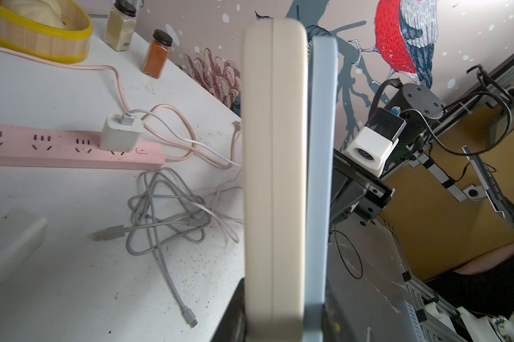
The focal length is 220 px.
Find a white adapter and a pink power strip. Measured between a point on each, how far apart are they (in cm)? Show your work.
White adapter: pixel (122, 129), depth ≈ 31.7 cm
Pink power strip: pixel (26, 145), depth ≈ 28.0 cm
Offset across the image ≈ 10.2 cm
Depth offset = 31.7 − 28.0 = 3.7 cm
Total distance = √(offset across the image² + depth offset²) = √(10.2² + 3.7²) = 10.9 cm
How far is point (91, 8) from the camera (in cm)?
62.9
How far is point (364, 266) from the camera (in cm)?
65.2
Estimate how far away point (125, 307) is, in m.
0.264
